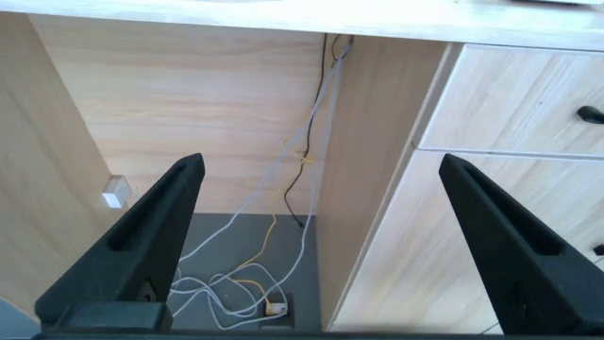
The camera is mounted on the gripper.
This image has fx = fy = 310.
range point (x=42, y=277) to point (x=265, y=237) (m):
0.65
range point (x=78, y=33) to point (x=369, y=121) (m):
0.73
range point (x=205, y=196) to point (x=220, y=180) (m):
0.12
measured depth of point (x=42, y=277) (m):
0.83
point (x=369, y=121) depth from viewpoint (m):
0.56
